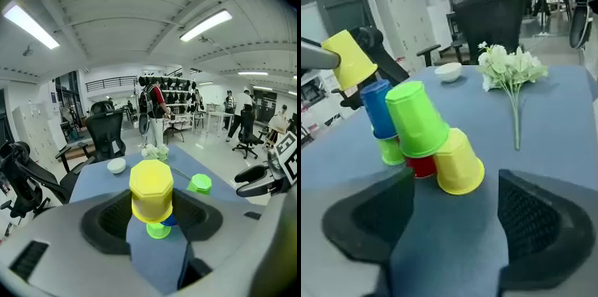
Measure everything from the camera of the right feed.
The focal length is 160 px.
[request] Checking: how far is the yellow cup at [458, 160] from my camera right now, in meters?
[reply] 0.214
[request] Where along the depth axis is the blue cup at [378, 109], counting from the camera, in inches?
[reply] 9.1
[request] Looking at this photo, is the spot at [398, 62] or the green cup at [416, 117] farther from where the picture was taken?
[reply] spot at [398, 62]
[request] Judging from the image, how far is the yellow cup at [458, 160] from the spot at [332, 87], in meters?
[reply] 2.670
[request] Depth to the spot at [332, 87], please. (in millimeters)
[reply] 2018
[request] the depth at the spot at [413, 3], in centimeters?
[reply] 218.9
